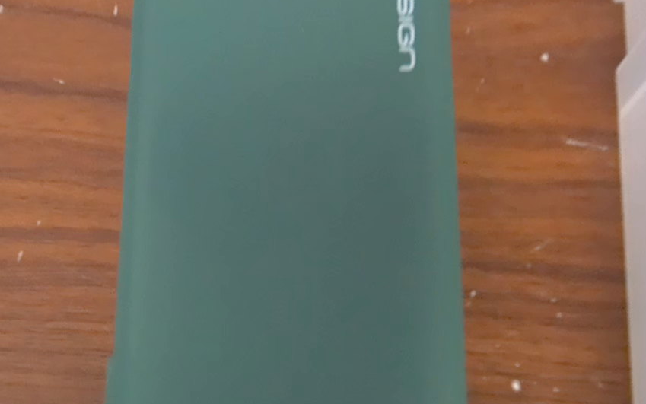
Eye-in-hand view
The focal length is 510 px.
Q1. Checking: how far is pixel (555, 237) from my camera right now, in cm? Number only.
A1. 13.0

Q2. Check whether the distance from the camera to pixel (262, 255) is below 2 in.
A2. no

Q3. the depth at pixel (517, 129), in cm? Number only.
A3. 14.1

